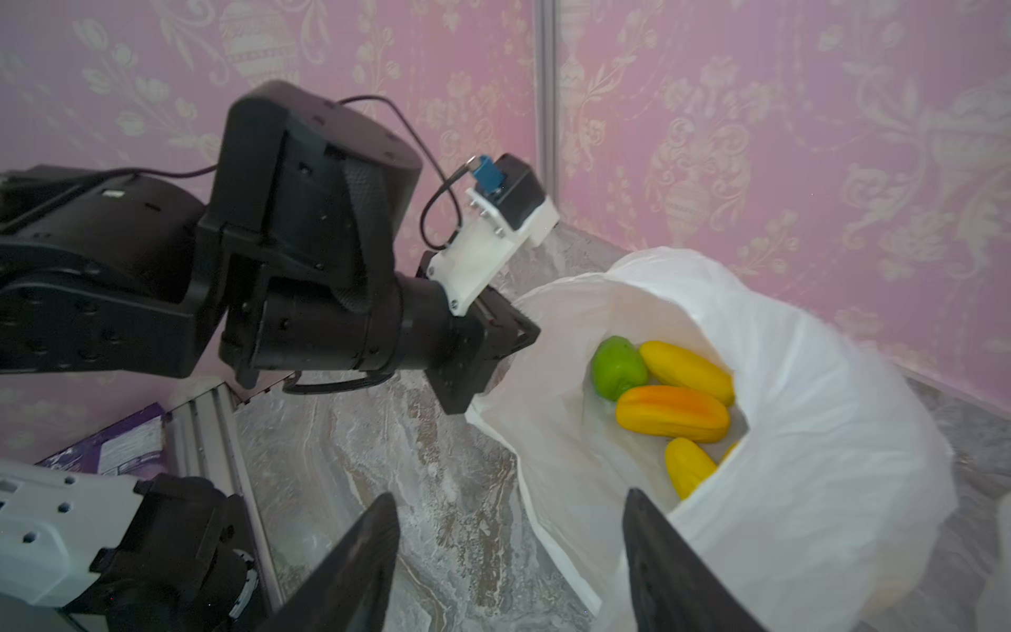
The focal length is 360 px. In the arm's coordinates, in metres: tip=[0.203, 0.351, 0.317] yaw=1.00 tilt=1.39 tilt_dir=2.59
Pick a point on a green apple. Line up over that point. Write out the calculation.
Green apple: at (617, 374)
Going straight down, the gripper lands: below the picture
Offset right in the picture: about 0.123 m
Offset up in the picture: about 0.264 m
Picture right, in the arm's axes = (cos(yaw), sin(yaw)) = (cos(1.00), sin(1.00)) = (0.540, 0.841)
Picture up, in the arm's axes = (-sin(yaw), cos(yaw)) = (-0.841, 0.540)
Move = offset right * picture right + offset up * picture up = 0.123 * (0.540, 0.841) + 0.264 * (-0.841, 0.540) = (-0.156, 0.246) m
New position = tip + move = (0.203, 0.351) + (-0.156, 0.246) = (0.047, 0.597) m
Distance to move = sqrt((-0.156)^2 + 0.246^2) = 0.291 m
Lined up already (within 0.02 m)? 0.291 >= 0.02, so no
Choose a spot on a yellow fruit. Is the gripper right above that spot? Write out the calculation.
Yellow fruit: at (686, 369)
Going straight down, the gripper lands: below the picture
Offset right in the picture: about 0.212 m
Offset up in the picture: about 0.273 m
Picture right, in the arm's axes = (cos(yaw), sin(yaw)) = (cos(1.00), sin(1.00)) = (0.540, 0.841)
Picture up, in the arm's axes = (-sin(yaw), cos(yaw)) = (-0.841, 0.540)
Move = offset right * picture right + offset up * picture up = 0.212 * (0.540, 0.841) + 0.273 * (-0.841, 0.540) = (-0.115, 0.326) m
New position = tip + move = (0.203, 0.351) + (-0.115, 0.326) = (0.088, 0.677) m
Distance to move = sqrt((-0.115)^2 + 0.326^2) = 0.346 m
Lined up (within 0.02 m)? 0.346 >= 0.02, so no
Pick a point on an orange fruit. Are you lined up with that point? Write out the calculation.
Orange fruit: at (673, 412)
Going straight down, the gripper lands: below the picture
Offset right in the picture: about 0.174 m
Offset up in the picture: about 0.214 m
Picture right, in the arm's axes = (cos(yaw), sin(yaw)) = (cos(1.00), sin(1.00)) = (0.540, 0.841)
Picture up, in the arm's axes = (-sin(yaw), cos(yaw)) = (-0.841, 0.540)
Move = offset right * picture right + offset up * picture up = 0.174 * (0.540, 0.841) + 0.214 * (-0.841, 0.540) = (-0.086, 0.262) m
New position = tip + move = (0.203, 0.351) + (-0.086, 0.262) = (0.117, 0.613) m
Distance to move = sqrt((-0.086)^2 + 0.262^2) = 0.276 m
Lined up (within 0.02 m)? 0.276 >= 0.02, so no
